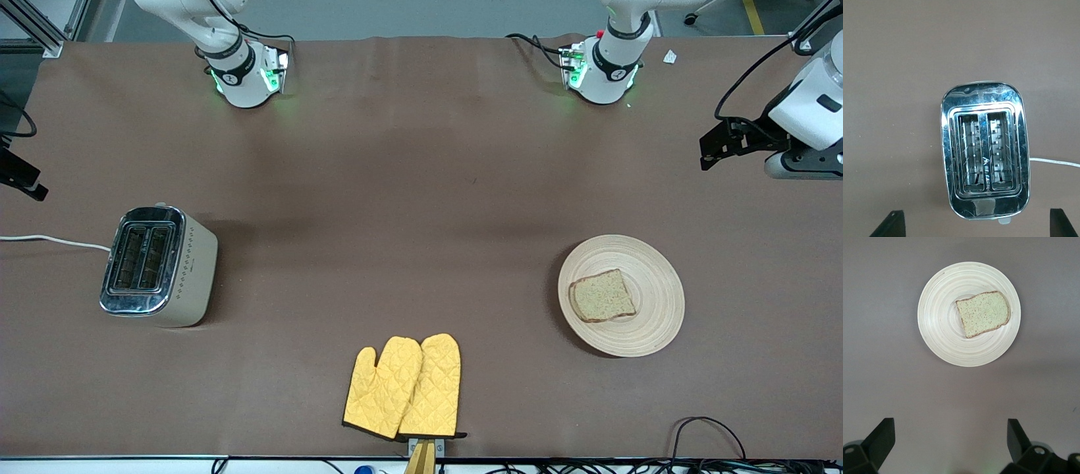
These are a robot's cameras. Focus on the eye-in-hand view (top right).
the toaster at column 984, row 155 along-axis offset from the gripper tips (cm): 28.0
